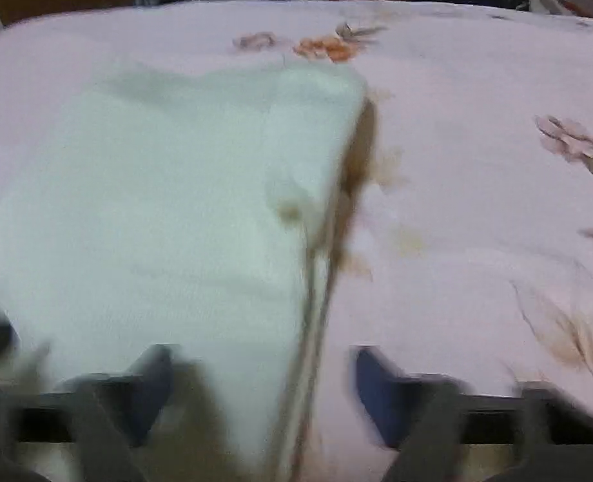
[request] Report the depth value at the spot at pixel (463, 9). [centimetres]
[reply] Close to 44.6 centimetres.
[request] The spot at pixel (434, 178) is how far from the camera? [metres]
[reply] It's 0.254 metres away.
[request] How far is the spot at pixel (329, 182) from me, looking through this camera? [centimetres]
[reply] That's 18.2 centimetres.
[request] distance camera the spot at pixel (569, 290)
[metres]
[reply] That's 0.193 metres.
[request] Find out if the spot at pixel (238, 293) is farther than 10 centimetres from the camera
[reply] yes
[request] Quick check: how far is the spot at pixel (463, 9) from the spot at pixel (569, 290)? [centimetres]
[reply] Around 37.2 centimetres.
